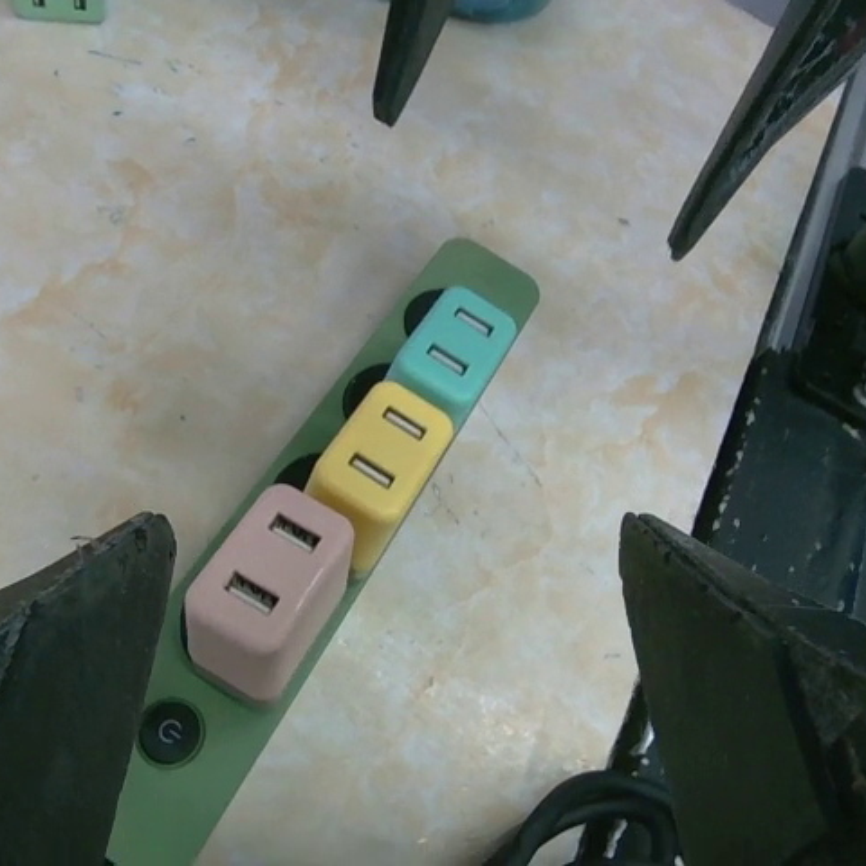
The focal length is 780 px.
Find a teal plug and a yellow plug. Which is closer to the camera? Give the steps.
Teal plug: pixel (457, 347), depth ≈ 22.8 cm
Yellow plug: pixel (372, 469), depth ≈ 20.3 cm
Depths: 20.3 < 22.8
Closer to the camera: yellow plug
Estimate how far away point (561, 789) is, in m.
0.238
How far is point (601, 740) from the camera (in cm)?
26.0
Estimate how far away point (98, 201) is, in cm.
32.1
